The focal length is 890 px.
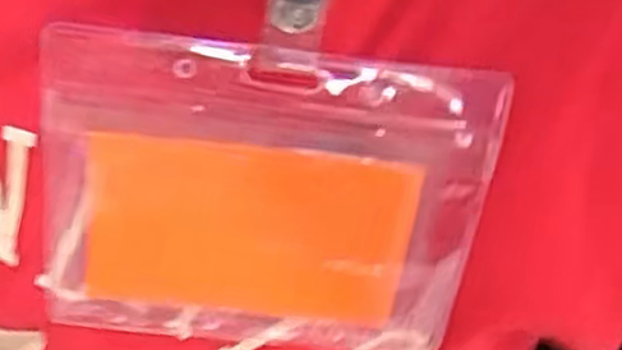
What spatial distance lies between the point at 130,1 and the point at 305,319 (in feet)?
0.312

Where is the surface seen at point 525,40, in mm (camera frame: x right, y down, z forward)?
(45, -29, 189)

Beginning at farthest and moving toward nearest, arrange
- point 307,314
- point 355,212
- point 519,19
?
1. point 307,314
2. point 355,212
3. point 519,19

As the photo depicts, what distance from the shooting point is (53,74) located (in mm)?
189

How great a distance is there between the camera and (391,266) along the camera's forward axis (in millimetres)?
218

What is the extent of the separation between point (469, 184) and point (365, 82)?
3.5 cm

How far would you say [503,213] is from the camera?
0.680 ft

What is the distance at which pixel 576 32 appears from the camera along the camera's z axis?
0.188 metres

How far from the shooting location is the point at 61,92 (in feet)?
0.630

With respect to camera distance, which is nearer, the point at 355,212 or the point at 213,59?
the point at 213,59

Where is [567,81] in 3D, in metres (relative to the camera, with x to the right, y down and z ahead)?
(0.056, -0.020, 0.194)

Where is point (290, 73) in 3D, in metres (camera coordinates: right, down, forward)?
(-0.004, -0.022, 0.190)

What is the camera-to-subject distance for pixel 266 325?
0.779ft

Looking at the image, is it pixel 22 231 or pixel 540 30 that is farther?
pixel 22 231

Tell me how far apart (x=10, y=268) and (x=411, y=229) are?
4.45 inches

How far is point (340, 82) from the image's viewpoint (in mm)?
191

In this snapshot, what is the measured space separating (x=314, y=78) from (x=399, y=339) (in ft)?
0.277

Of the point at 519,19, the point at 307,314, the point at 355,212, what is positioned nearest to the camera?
the point at 519,19

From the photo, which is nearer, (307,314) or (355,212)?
(355,212)

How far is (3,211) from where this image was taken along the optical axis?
23.5 cm

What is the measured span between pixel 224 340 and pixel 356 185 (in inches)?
2.66

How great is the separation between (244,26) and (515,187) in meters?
0.072

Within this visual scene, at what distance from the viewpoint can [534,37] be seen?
18.9 cm
